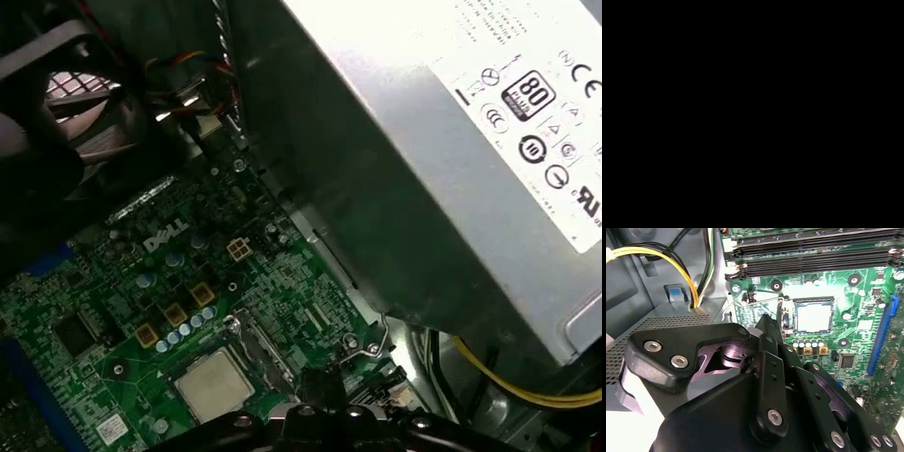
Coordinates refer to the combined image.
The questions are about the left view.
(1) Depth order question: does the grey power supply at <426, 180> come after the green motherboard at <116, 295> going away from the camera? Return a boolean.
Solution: False
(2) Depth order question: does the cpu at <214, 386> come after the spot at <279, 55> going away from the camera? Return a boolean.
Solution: True
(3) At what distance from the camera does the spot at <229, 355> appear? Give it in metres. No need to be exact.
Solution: 0.21 m
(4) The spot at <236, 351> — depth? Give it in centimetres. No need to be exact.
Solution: 21 cm
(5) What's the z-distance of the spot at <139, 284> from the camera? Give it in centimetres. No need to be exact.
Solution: 21 cm
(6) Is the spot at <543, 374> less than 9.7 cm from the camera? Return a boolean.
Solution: False
